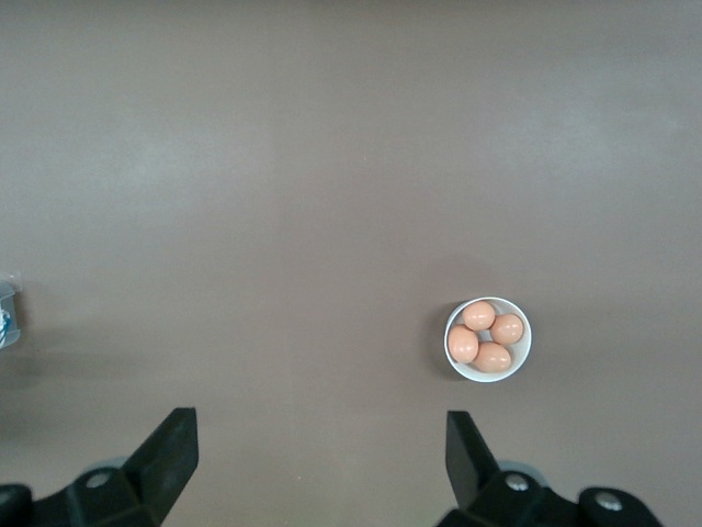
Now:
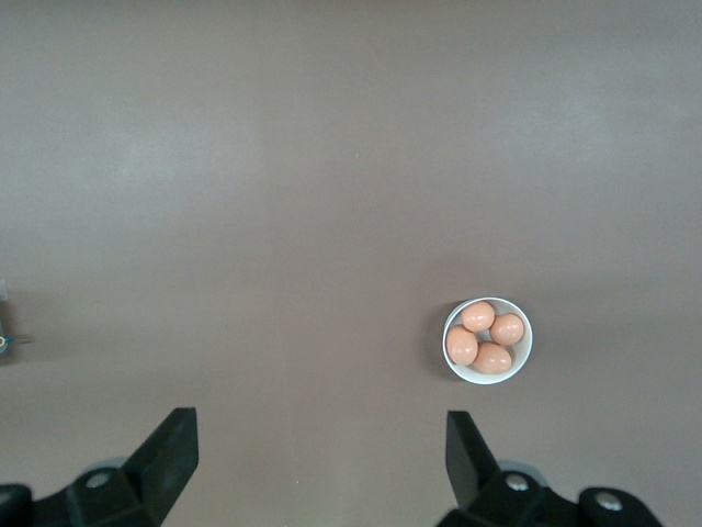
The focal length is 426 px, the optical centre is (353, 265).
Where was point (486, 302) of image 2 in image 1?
[487, 302]
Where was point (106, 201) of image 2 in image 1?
[122, 197]
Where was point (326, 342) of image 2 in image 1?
[330, 339]
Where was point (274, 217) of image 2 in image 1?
[284, 216]
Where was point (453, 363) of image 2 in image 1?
[454, 361]
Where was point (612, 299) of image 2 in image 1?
[609, 302]
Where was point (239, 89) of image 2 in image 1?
[254, 93]
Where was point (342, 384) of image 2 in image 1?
[346, 381]
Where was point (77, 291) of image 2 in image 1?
[89, 284]
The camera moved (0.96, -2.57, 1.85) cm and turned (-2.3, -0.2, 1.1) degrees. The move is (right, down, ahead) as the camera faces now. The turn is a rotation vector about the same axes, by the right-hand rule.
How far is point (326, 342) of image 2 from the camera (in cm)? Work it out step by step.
In image 1: (330, 339)
Lens distortion: small
Without the rotation = (330, 339) rotated by (2.3, 0.2, -1.1) degrees = (333, 322)
Parallax in y = 322 - 342 = -20 px
Pixels from centre = 322 - 265 = 57 px
Depth = (focal length * move down - pixels from centre * move ahead) / parallax = (426 * (-2.57) - 57 * 1.85) / (-20) = (-1094.82 - 105.45) / (-20) = -1200.27 / (-20) = 60.0 cm
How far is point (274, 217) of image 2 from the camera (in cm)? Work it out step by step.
In image 1: (284, 216)
Lens distortion: small
Without the rotation = (284, 216) rotated by (2.3, 0.2, -1.1) degrees = (284, 200)
Parallax in y = 200 - 217 = -17 px
Pixels from centre = 200 - 265 = -65 px
Depth = (focal length * move down - pixels from centre * move ahead) / parallax = (426 * (-2.57) - (-65) * 1.85) / (-17) = (-1094.82 - (-120.25)) / (-17) = -974.57 / (-17) = 57.3 cm
